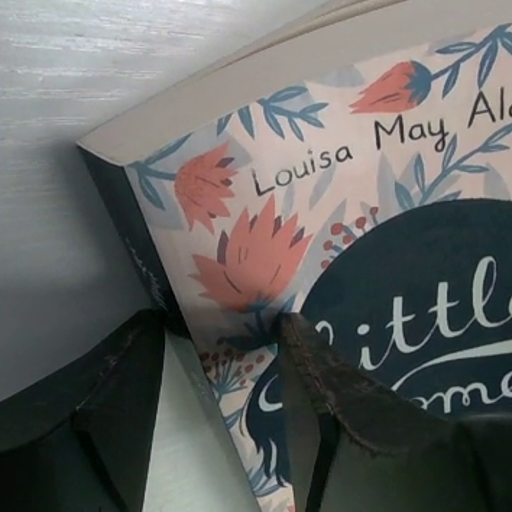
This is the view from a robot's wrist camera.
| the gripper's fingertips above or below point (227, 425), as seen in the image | above |
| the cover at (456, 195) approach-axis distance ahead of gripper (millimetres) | 23 |
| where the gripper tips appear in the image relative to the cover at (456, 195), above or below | below |
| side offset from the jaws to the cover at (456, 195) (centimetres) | 6 right |
